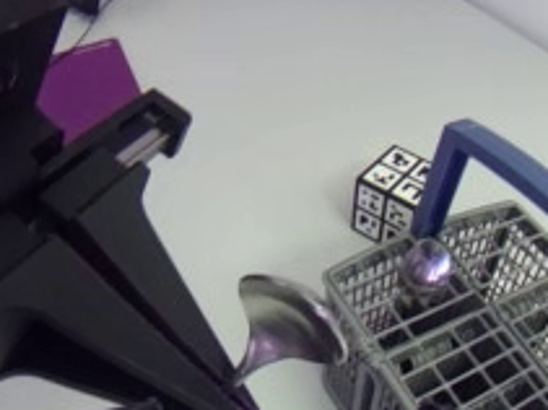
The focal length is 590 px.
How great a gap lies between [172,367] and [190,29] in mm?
737

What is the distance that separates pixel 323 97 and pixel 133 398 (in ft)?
1.824

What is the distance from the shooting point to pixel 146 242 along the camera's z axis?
0.541 ft

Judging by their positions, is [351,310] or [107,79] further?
[107,79]

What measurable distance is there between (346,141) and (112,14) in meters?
0.483

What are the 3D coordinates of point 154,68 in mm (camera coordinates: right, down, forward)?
(-154, -178, 740)

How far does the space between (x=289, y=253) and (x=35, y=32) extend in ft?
1.267

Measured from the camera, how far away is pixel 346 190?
558 millimetres

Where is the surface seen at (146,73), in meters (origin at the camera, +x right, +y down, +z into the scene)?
(-0.161, -0.168, 0.728)

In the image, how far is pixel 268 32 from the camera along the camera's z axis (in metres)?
0.803

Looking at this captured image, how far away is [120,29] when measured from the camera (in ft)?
2.729

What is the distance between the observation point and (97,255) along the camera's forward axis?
6.24 inches

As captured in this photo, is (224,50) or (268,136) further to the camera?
(224,50)

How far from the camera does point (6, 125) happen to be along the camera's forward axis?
0.154 meters

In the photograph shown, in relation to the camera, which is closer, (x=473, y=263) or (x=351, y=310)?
(x=351, y=310)

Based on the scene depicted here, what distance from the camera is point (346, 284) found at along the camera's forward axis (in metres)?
0.327

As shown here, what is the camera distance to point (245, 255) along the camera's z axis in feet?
1.646

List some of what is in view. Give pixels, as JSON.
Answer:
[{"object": "wire basket", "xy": [528, 346]}]
